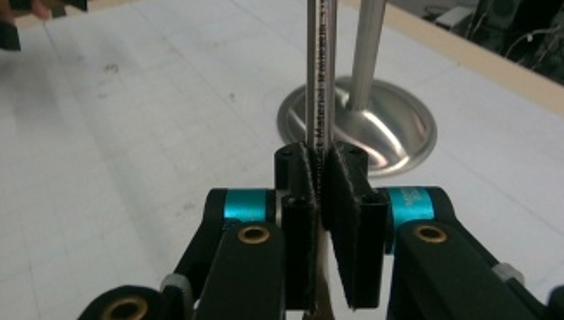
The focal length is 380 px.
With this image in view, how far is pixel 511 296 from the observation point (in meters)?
0.053

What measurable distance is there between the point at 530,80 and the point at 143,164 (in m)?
0.403

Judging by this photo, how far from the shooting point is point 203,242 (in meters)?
0.077

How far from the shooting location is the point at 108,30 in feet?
1.652

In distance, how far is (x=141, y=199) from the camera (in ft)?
0.965

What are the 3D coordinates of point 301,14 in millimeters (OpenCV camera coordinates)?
(27, -204, 529)

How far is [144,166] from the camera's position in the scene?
0.321 meters

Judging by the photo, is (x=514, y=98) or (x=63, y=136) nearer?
(x=63, y=136)

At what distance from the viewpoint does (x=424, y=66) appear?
426 mm

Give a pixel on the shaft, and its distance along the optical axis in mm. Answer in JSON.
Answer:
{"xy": [320, 56], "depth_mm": 87}

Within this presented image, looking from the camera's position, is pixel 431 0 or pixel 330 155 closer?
pixel 330 155

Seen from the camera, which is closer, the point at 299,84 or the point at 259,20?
the point at 299,84

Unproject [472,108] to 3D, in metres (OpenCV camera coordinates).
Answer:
(0.187, -0.050, 0.370)

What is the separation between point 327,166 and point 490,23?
1.712 meters

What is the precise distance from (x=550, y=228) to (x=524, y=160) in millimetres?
69

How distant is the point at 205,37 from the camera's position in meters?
0.485

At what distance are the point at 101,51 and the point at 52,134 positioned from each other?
158 mm

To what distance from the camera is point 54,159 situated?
328 millimetres
